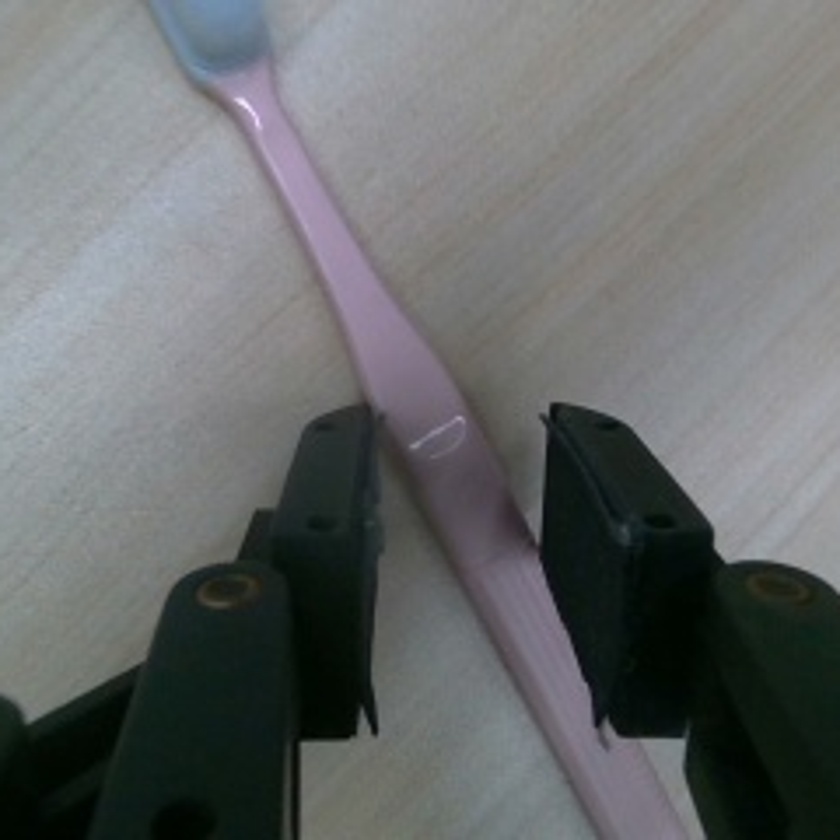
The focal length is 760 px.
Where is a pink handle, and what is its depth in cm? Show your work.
Pixel: (400, 351)
Opposite edges: (414, 475), (486, 439)
Span in the image = √((486 - 414)² + (475 - 439)²) = 80 px
True span ≈ 1.2 cm
Depth = focal length · true span / span in the image = 760 · 1.2 / 80 = 11.4 cm
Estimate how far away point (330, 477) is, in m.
0.079
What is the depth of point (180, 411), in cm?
10.8
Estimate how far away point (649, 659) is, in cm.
7.5
